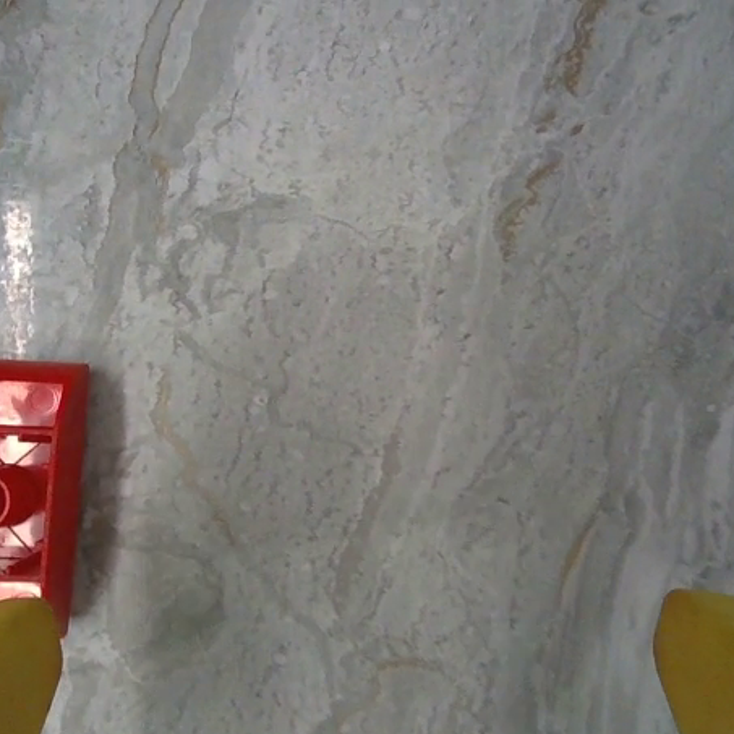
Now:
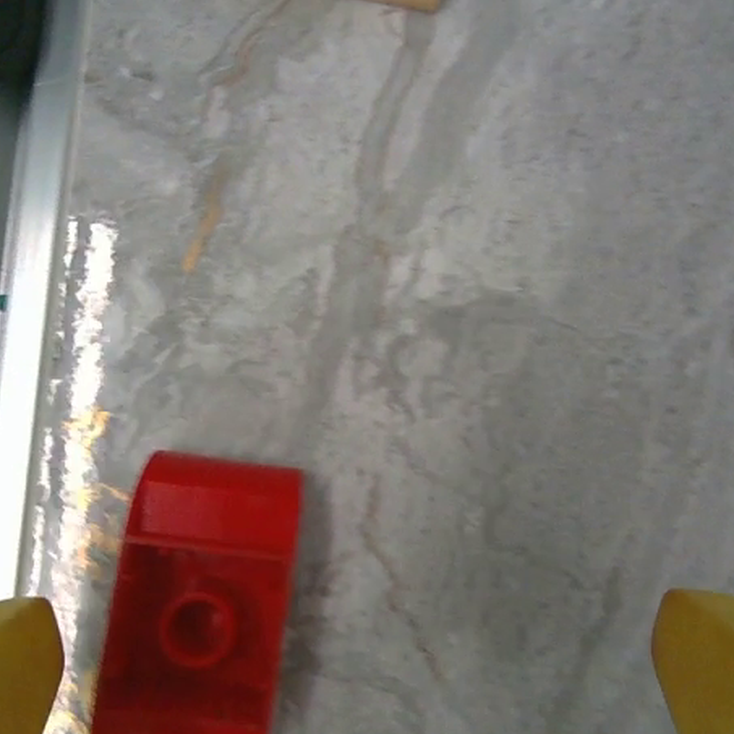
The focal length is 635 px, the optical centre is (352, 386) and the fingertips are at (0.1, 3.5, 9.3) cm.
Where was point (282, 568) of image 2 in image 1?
[58, 445]
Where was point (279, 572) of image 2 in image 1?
[54, 448]
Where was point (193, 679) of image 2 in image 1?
out of view
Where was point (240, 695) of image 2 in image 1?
[25, 556]
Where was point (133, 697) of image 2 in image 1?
out of view
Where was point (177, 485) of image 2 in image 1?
out of view
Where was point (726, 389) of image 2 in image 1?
[491, 270]
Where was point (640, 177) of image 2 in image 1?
[403, 81]
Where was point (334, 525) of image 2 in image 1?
[128, 414]
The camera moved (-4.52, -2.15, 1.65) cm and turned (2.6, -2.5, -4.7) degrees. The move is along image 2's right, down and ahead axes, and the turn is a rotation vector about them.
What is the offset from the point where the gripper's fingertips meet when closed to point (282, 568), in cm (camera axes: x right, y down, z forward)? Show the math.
In image 1: (58, 445)
Lens distortion: small
Without the rotation = (58, 445) rotated by (-2.6, 2.5, 4.7) degrees = (85, 450)
Parallax in x = 85 - 282 = -197 px
Pixels from centre = 85 - 352 = -267 px
Depth = (focal length × move right - pixels from centre × move ahead) / parallax = (635 × (-4.52) - (-267) × 1.65) / (-197) = (-2870.2 - (-440.55)) / (-197) = -2429.65 / (-197) = 12.3 cm
Right of the camera = (x - centre x) × depth / focal length = (282 - 352) × 12.3 / 635 = -1.4 cm
Down from the camera = (y - centre y) × depth / focal length = (568 - 386) × 12.3 / 635 = 3.5 cm
Offset = (right, down, depth) - fingertips = (-1.4, 3.5, 12.3) - (0.1, 3.5, 9.3) = (-1.5, 0.0, 3.0) cm
Would closing now pinch that exact spot? no
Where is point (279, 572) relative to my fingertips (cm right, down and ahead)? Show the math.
In image 1: (54, 448)
Lens distortion: small
Without the rotation = (54, 448) rotated by (-2.6, 2.5, 4.7) degrees = (81, 453)
Parallax in x = 81 - 279 = -198 px
Pixels from centre = 81 - 352 = -271 px
Depth = (focal length × move right - pixels from centre × move ahead) / parallax = (635 × (-4.52) - (-271) × 1.65) / (-198) = (-2870.2 - (-447.15)) / (-198) = -2423.05 / (-198) = 12.2 cm
Right of the camera = (x - centre x) × depth / focal length = (279 - 352) × 12.2 / 635 = -1.4 cm
Down from the camera = (y - centre y) × depth / focal length = (572 - 386) × 12.2 / 635 = 3.6 cm
Offset = (right, down, depth) - fingertips = (-1.4, 3.6, 12.2) - (0.1, 3.5, 9.3) = (-1.5, 0.1, 2.9) cm
Would closing now pinch that exact spot? no
